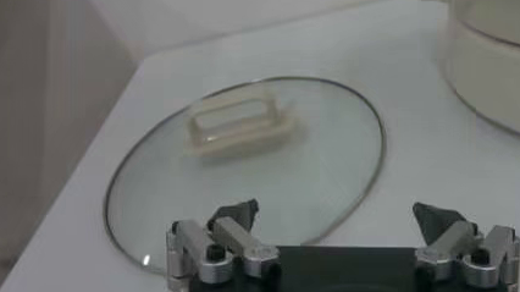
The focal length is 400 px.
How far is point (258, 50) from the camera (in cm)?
61.9
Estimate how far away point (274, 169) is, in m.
0.38
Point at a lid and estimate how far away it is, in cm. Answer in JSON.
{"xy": [244, 167], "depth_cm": 39.2}
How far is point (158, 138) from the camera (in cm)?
46.2
